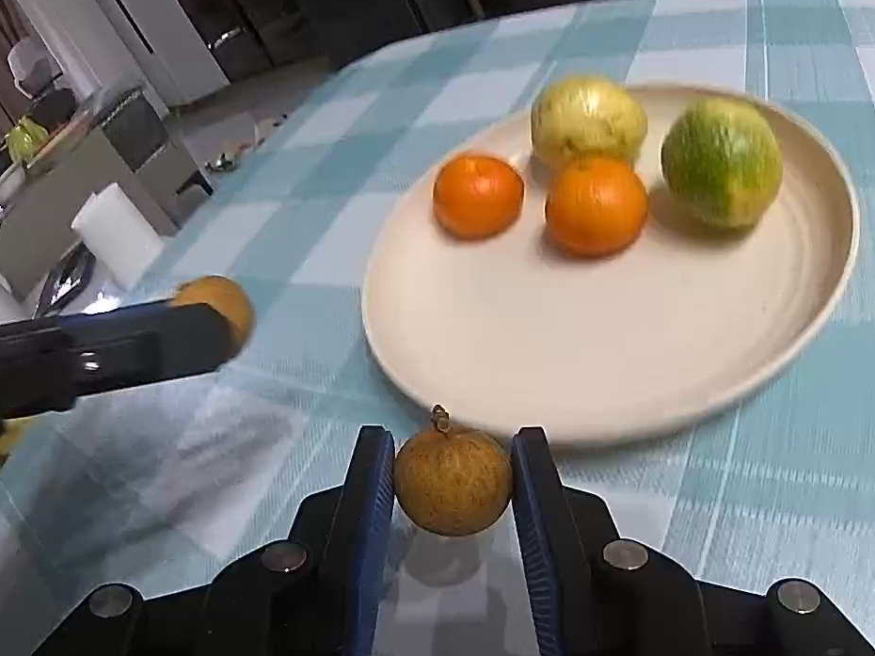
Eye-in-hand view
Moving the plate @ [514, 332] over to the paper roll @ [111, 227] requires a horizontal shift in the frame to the left.
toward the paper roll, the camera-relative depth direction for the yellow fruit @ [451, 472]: farther
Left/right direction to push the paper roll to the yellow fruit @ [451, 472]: right.
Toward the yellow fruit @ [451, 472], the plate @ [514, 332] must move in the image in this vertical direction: down.
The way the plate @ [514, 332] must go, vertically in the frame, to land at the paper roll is up.
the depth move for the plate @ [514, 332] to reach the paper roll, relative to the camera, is farther
